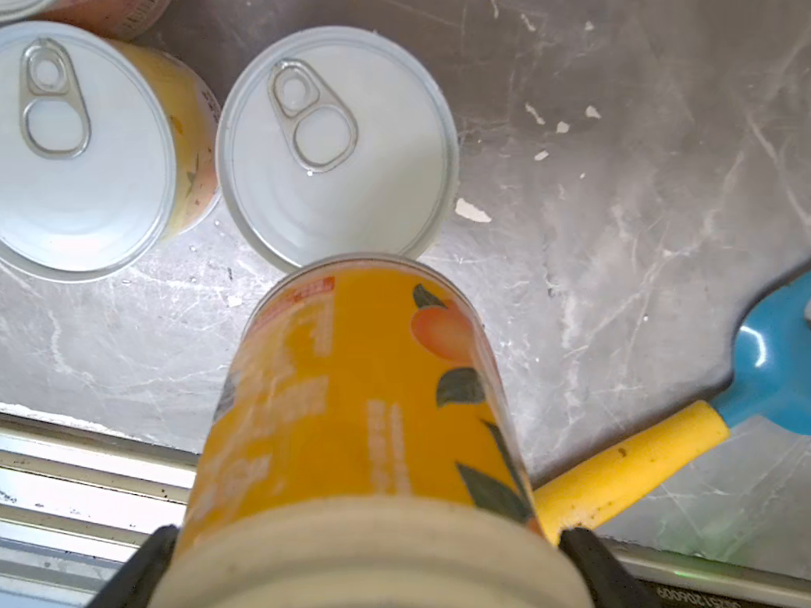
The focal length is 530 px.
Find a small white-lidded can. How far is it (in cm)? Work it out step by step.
Position in the image: (335, 129)
Opposite edges: (217, 158), (455, 133)
Size in pixels = √((455 - 217)² + (158 - 133)²) = 239 px
Physical size ≈ 7.4 cm
Distance = focal length × physical size / size in pixels = 530 × 7.4 / 239 = 16.4 cm
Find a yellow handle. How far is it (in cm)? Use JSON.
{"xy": [616, 478], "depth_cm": 23.8}
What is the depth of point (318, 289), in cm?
11.2
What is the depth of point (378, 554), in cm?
6.4
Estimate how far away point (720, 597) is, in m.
0.270
